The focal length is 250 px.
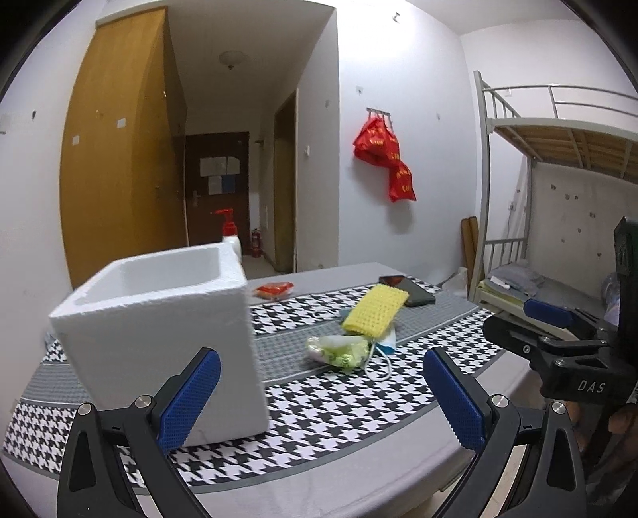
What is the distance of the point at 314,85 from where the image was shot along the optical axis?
1.52 m

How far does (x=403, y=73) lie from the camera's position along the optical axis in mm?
1346

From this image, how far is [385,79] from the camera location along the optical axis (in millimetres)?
1314

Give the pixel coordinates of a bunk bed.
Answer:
[565, 141]

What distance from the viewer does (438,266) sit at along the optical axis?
2045 millimetres

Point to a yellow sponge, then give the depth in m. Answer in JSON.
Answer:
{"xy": [374, 309], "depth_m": 0.377}

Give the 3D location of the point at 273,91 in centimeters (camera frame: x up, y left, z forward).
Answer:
(246.5, 62.5, 252.0)

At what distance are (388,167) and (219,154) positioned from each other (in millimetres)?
2931

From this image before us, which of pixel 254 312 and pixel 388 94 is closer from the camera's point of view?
pixel 254 312

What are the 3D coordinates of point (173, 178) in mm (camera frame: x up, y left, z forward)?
(1159, 1724, 2331)

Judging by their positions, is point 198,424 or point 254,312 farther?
point 254,312

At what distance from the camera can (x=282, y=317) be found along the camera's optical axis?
454mm

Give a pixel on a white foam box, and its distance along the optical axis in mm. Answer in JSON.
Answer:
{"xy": [159, 331], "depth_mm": 139}

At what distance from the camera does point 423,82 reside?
1.44 meters

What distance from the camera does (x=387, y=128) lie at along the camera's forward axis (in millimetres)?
1450

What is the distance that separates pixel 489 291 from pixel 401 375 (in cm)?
136.5

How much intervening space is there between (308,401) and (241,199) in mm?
3856

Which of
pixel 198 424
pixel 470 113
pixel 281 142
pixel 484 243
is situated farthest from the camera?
pixel 281 142

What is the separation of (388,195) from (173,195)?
2.35 metres

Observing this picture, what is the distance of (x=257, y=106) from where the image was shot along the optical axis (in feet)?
10.53
